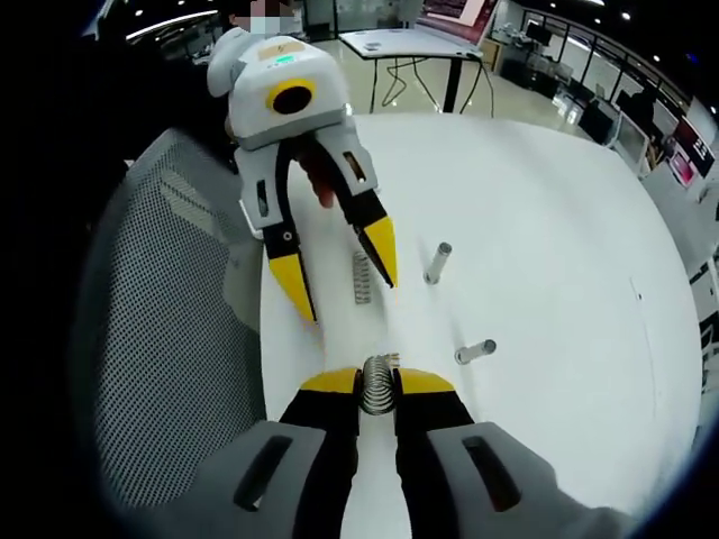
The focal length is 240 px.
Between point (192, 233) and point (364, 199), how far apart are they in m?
0.18

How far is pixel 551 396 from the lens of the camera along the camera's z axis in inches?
6.58

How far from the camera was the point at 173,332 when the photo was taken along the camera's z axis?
0.489 feet

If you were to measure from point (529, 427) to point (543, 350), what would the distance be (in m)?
0.08

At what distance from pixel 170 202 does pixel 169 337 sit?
125mm

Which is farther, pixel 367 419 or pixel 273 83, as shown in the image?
pixel 367 419

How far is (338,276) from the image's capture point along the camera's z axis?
0.24 metres

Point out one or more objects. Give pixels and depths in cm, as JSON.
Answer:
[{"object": "spring", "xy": [380, 373], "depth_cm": 11.7}]

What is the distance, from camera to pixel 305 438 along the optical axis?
5.1 cm

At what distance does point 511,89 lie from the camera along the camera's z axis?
232.3 cm

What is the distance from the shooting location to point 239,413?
180 millimetres

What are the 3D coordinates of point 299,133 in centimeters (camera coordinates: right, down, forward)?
(-4.6, -9.0, 13.7)

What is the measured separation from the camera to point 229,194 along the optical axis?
245mm

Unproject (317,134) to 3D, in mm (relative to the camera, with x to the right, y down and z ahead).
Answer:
(-35, -92, 143)

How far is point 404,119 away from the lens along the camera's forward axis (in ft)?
1.33

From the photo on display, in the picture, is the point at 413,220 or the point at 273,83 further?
the point at 413,220

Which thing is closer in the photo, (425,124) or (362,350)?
(362,350)

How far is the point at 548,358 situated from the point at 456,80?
77.7 cm
